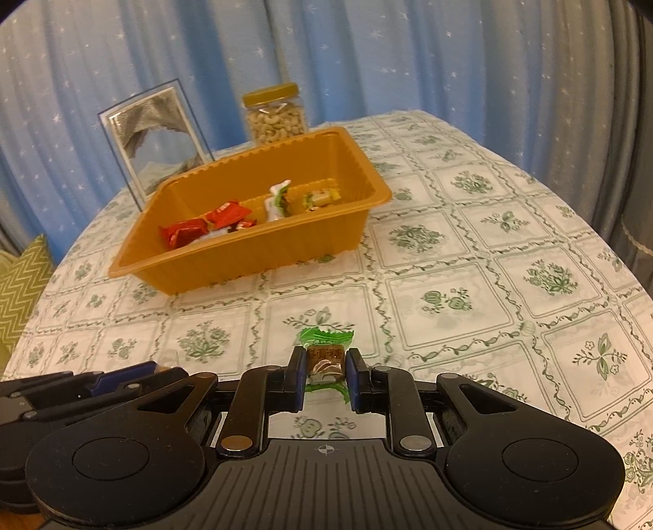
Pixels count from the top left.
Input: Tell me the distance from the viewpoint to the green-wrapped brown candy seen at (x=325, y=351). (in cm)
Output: 13.7 cm
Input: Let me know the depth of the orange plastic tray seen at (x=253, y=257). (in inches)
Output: 10.6 in
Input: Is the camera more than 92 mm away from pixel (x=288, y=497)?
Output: No
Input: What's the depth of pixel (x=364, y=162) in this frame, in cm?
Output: 28.0 cm
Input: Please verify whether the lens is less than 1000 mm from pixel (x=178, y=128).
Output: Yes
